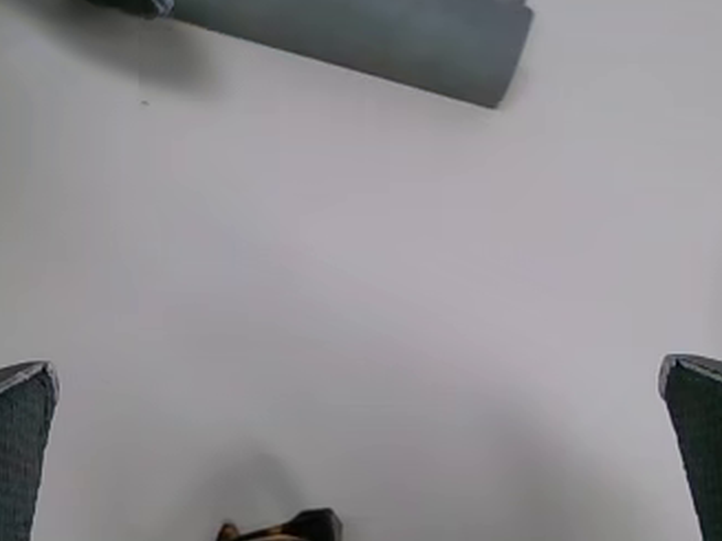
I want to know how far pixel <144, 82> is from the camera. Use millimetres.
Its depth is about 267 mm.

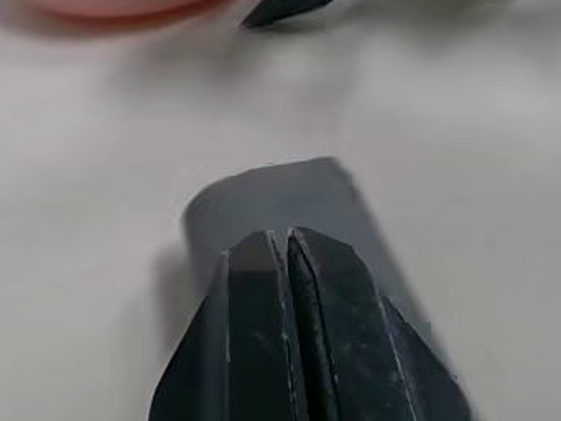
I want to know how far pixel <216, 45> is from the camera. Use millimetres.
Its depth is about 330 mm.

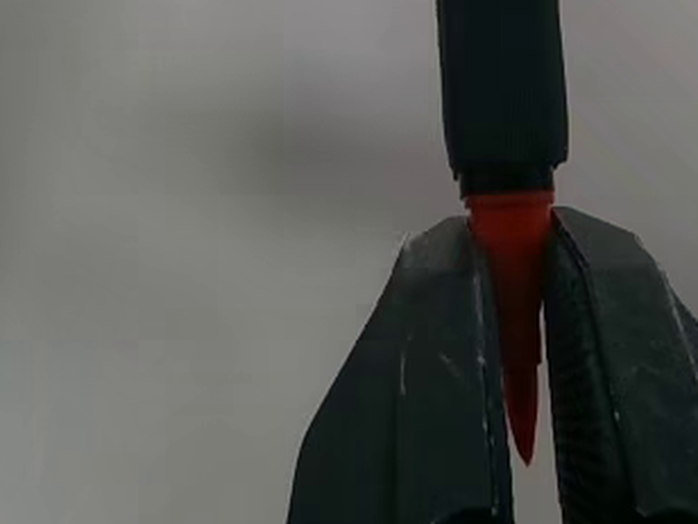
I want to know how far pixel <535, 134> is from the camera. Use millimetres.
Its depth is about 88 mm.

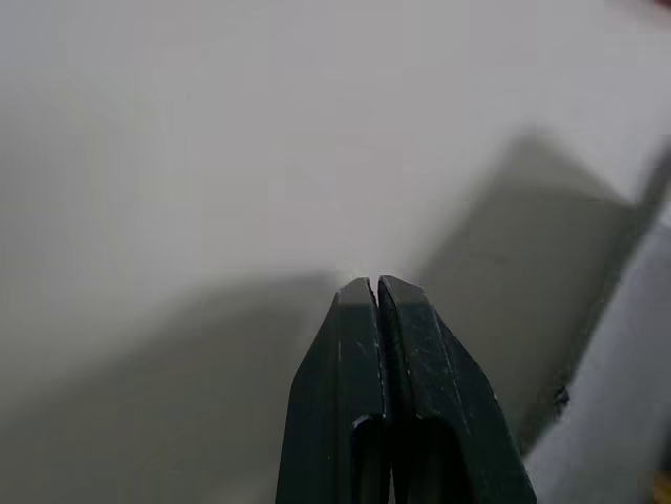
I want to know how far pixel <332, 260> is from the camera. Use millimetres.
Its depth is about 124 mm.

